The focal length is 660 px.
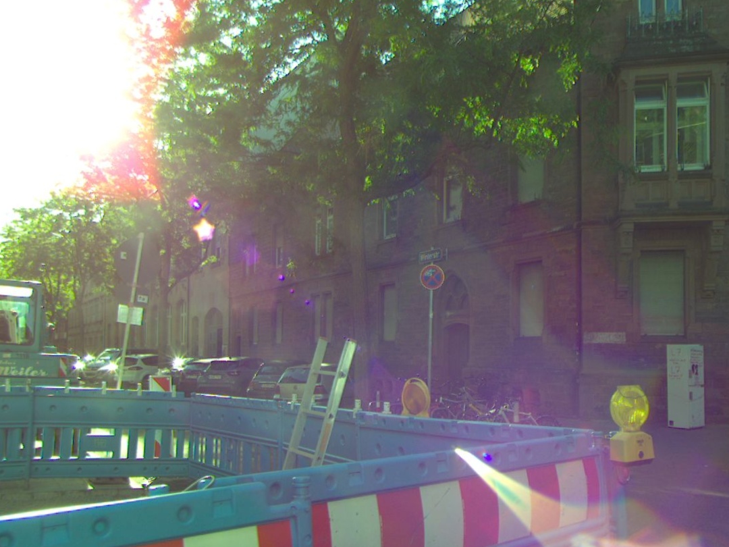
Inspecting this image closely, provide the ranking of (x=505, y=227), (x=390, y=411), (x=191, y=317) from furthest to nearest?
(x=191, y=317)
(x=505, y=227)
(x=390, y=411)

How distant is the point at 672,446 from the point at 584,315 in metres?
5.24

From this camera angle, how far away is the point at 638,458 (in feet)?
33.4

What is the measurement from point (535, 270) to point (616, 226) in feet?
9.41

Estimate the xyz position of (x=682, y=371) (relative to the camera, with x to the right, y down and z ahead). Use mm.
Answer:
(6849, 2058, 14589)

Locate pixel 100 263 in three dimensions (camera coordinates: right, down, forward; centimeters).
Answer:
(-1997, -69, 4946)

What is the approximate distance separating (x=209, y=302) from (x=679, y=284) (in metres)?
28.9

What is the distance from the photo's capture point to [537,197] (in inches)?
705

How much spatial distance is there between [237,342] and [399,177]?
2470 cm

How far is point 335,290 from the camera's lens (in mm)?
26389

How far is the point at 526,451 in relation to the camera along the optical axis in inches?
421

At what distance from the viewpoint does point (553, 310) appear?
1737 cm

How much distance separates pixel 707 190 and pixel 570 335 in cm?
436

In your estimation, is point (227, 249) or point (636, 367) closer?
point (636, 367)

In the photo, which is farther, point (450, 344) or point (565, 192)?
point (450, 344)

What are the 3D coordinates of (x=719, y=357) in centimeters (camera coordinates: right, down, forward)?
(824, 191, 1578)

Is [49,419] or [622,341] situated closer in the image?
[49,419]

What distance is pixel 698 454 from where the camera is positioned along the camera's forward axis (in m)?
10.7

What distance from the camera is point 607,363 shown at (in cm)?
1610

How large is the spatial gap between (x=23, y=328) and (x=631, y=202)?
1294cm

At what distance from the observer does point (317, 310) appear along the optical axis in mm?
27595

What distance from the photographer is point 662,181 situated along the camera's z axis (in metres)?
15.6

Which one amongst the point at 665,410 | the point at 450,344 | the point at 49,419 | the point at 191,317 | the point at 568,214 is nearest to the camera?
the point at 49,419
